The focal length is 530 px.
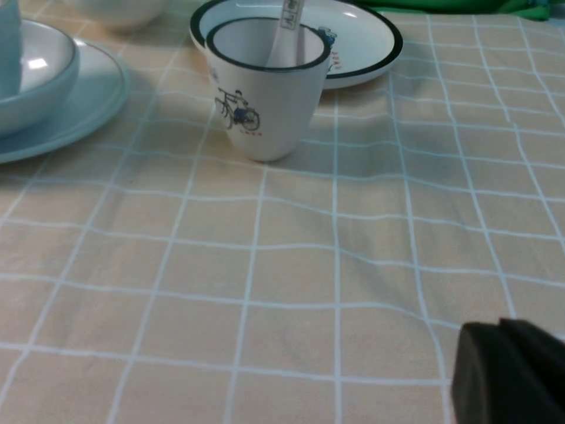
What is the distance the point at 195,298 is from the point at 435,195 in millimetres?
175

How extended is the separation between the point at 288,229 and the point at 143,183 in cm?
9.8

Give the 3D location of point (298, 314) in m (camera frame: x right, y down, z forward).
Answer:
(0.008, 0.053, 0.273)

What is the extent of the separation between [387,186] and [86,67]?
9.83 inches

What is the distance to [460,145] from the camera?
1.319ft

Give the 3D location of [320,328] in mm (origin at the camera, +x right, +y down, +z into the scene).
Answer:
(19, 59, 266)

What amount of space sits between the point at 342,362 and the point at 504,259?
5.03 inches

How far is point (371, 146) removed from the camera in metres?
0.392

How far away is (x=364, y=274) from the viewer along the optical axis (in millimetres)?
295

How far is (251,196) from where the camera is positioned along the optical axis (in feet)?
1.115

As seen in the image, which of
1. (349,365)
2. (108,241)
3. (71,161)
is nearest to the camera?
(349,365)

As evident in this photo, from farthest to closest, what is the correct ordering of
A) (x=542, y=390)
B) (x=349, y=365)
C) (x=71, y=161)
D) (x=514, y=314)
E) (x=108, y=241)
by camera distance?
(x=71, y=161) > (x=108, y=241) > (x=514, y=314) > (x=349, y=365) > (x=542, y=390)

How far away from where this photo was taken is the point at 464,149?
0.398m

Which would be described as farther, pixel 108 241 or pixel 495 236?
pixel 495 236

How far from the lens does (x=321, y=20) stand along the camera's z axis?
540mm

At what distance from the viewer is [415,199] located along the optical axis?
349 mm

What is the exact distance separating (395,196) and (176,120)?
17.0cm

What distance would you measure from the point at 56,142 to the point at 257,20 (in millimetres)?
151

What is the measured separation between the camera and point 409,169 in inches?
14.69

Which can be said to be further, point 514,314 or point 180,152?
point 180,152

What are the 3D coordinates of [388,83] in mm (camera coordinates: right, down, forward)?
(93, -113, 467)

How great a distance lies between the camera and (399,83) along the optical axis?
46.9 centimetres

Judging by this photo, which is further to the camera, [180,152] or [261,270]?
[180,152]
